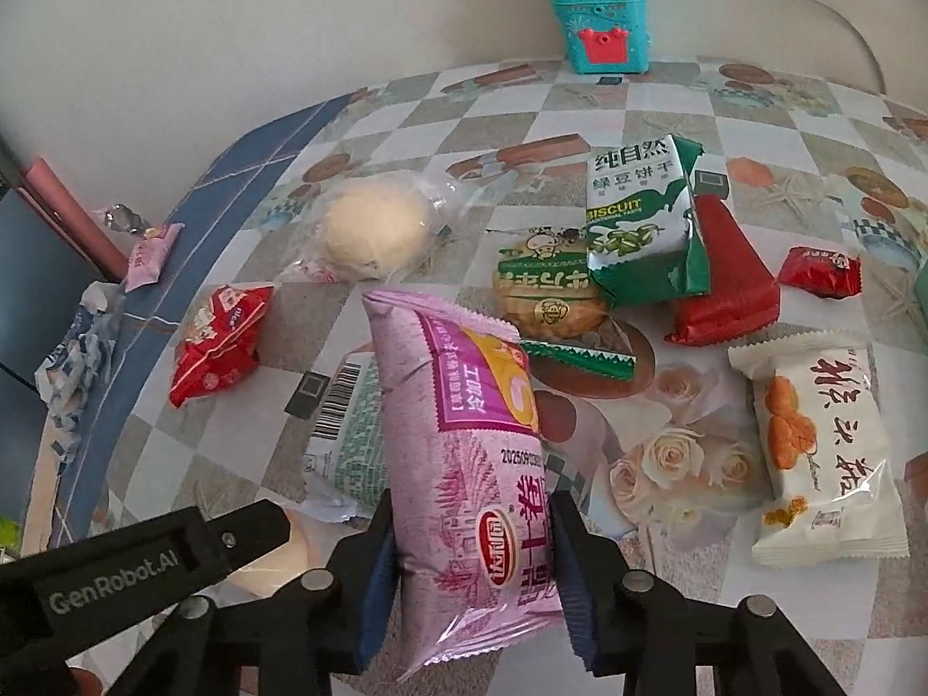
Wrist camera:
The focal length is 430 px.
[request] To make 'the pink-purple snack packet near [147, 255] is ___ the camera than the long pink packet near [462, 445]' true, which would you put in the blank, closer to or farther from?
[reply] Farther from.
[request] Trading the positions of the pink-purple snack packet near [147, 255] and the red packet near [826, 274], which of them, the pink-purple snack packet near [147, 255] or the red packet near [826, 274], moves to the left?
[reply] The red packet.
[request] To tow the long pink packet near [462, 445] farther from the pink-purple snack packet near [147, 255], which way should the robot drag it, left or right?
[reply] Right.
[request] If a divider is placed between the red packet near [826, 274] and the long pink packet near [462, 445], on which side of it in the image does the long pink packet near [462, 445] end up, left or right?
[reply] Left.
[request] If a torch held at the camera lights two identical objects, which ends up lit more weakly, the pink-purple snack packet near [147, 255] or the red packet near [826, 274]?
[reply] The pink-purple snack packet.
